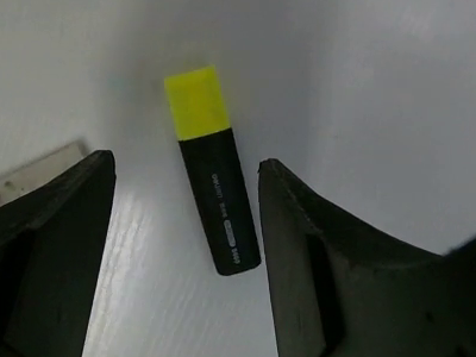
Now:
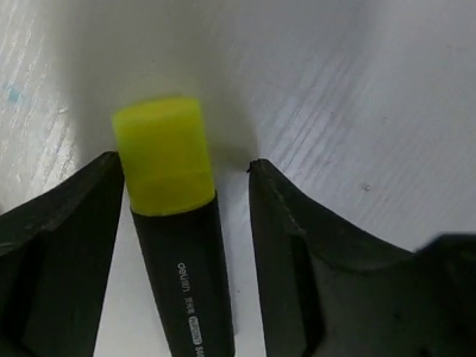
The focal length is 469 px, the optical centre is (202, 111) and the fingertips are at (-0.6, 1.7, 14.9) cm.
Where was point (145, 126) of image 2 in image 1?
[183, 85]
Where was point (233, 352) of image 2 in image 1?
[260, 258]
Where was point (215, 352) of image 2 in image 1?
[247, 255]
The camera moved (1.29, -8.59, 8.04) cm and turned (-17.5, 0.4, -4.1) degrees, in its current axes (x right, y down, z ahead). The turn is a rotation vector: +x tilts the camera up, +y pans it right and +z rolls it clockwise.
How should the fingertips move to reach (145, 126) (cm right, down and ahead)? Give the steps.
In image 1: (183, 85)
Lens distortion: small
With the camera's turn undone = (183, 85) rotated by (17.5, -0.4, 4.1) degrees = (186, -67)
Parallax in y = -67 - 126 = -193 px
Pixels from centre = -67 - 111 = -178 px
Depth = (focal length * move down - pixels from centre * move ahead) / parallax = (469 * (-8.59) - (-178) * 8.04) / (-193) = (-4028.71 - (-1431.12)) / (-193) = -2597.59 / (-193) = 13.5 cm
Right of the camera = (x - centre x) * depth / focal length = (145 - 202) * 13.5 / 469 = -1.6 cm
Down from the camera = (y - centre y) * depth / focal length = (126 - 111) * 13.5 / 469 = 0.4 cm
From the fingertips = (right, down, depth) - fingertips = (-1.6, 0.4, 13.5) - (-0.6, 1.7, 14.9) = (-1.0, -1.3, -1.4) cm
Would closing now pinch that exact spot? no
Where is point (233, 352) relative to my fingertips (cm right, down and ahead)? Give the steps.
In image 1: (260, 258)
Lens distortion: small
With the camera's turn undone = (260, 258) rotated by (17.5, -0.4, 4.1) degrees = (249, 114)
Parallax in y = 114 - 352 = -238 px
Pixels from centre = 114 - 111 = 3 px
Depth = (focal length * move down - pixels from centre * move ahead) / parallax = (469 * (-8.59) - 3 * 8.04) / (-238) = (-4028.71 - 24.12) / (-238) = -4052.83 / (-238) = 17.0 cm
Right of the camera = (x - centre x) * depth / focal length = (233 - 202) * 17.0 / 469 = 1.1 cm
Down from the camera = (y - centre y) * depth / focal length = (352 - 111) * 17.0 / 469 = 8.7 cm
From the fingertips = (right, down, depth) - fingertips = (1.1, 8.7, 17.0) - (-0.6, 1.7, 14.9) = (1.7, 7.0, 2.1) cm
Would closing now pinch that exact spot? no
